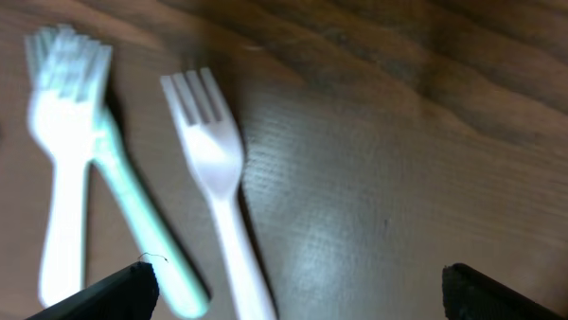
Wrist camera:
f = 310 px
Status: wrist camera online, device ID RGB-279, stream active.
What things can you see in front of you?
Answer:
forks, a wooden surface, black gripper tips
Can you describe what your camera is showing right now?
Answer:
A few white and mint-green forks lie on the left side of a dark wooden surface, with two black gripper tips at the bottom of the view.
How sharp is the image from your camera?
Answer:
rather blurry
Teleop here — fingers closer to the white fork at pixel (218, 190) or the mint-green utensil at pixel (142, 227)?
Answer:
The white fork is the closer one.
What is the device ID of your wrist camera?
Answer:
RGB-279
